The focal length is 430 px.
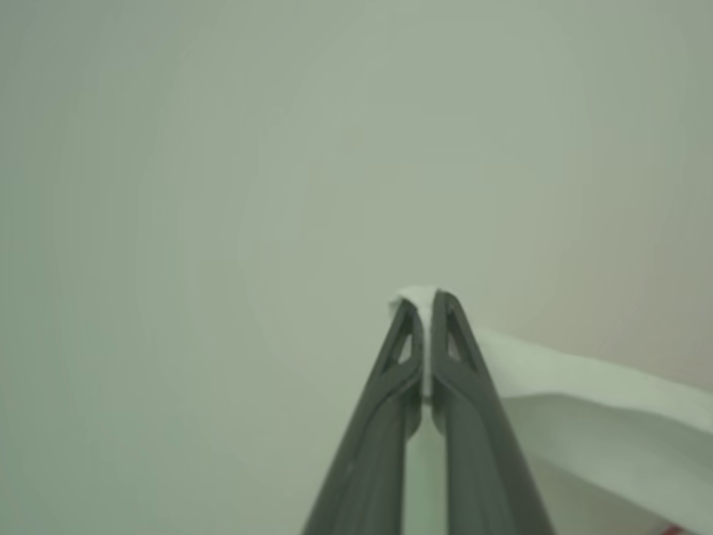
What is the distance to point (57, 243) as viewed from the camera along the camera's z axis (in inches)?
12.89

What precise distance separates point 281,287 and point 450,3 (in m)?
0.26

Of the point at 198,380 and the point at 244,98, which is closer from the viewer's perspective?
the point at 198,380

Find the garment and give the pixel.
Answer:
(696, 471)

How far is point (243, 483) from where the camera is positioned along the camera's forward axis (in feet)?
0.85

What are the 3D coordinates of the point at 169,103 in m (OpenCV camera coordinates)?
(-0.133, -0.118, 0.337)

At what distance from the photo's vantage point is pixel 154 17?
0.34 m

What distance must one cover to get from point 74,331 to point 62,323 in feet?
0.03

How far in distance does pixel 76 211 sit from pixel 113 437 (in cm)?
16.3

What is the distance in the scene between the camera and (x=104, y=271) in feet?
1.07

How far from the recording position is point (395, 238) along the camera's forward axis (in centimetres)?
35.8

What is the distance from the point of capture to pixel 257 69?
0.34 meters

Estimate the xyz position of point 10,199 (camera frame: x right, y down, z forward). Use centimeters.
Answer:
(-23.9, -4.7, 33.0)

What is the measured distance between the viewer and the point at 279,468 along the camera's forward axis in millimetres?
272

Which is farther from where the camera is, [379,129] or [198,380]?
[379,129]

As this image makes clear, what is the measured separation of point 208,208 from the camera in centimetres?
33.5

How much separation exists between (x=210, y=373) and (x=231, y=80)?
0.700 ft

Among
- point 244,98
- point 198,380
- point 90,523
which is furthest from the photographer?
point 244,98
